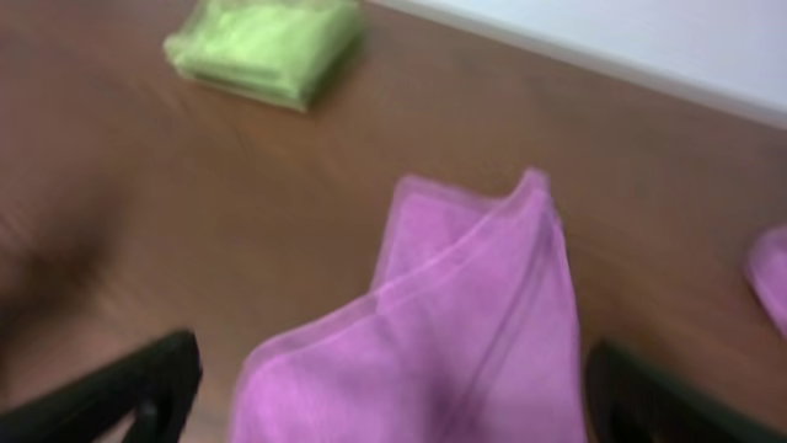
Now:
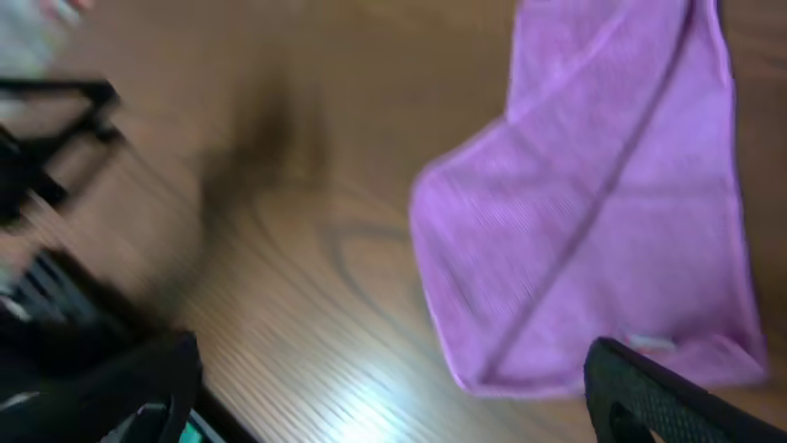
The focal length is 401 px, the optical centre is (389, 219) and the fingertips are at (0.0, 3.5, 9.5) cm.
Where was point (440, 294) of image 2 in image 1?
out of view
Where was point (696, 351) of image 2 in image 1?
out of view
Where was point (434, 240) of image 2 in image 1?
[257, 435]
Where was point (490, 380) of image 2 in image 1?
out of view
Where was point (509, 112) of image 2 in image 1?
[377, 293]
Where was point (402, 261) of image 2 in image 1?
out of view
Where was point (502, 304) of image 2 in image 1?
out of view
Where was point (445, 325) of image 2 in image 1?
out of view
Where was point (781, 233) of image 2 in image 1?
out of view
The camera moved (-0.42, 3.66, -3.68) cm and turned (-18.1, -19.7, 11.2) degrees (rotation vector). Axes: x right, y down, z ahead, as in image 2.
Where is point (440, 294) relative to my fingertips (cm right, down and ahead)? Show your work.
In image 1: out of view, so can't triangulate
Depth by eye ≈ 27.2 cm
Right of the camera = (x − centre x) × depth / focal length = (440 − 389) × 27.2 / 401 = 3.5 cm
Down from the camera = (y − centre y) × depth / focal length = (294 − 219) × 27.2 / 401 = 5.1 cm
Offset = (right, down, depth) − fingertips = (3.5, 5.1, 27.2) − (0.0, 3.5, 9.5) = (3.5, 1.6, 17.7) cm
Between the fingers? no
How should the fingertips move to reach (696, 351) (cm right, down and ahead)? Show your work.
In image 1: out of view, so can't triangulate
Depth by eye ≈ 19.5 cm
Right of the camera ≈ 15.1 cm
Down from the camera ≈ 6.5 cm
Offset = (right, down, depth) − fingertips = (15.1, 6.5, 19.5) − (0.0, 3.5, 9.5) = (15.1, 3.0, 10.0) cm
Between the fingers? no
